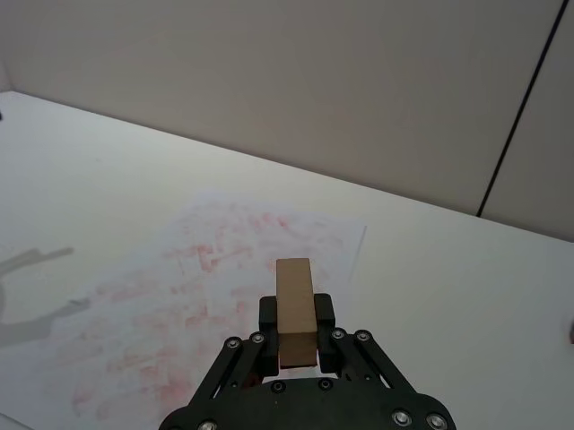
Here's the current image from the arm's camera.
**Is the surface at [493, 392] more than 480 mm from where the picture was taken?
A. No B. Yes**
A. No

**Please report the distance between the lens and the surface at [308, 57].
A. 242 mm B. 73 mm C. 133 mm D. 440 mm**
D. 440 mm

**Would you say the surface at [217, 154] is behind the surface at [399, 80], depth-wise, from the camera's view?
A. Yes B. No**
A. Yes

